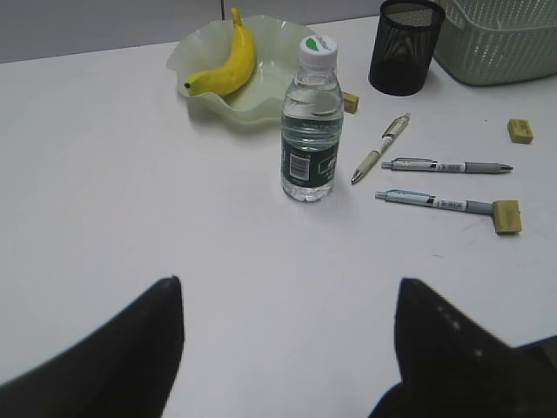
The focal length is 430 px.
What gripper opening do I need for the bottle? Tell me briefly.
From the image, the width of the bottle is estimated at 5.7 cm.
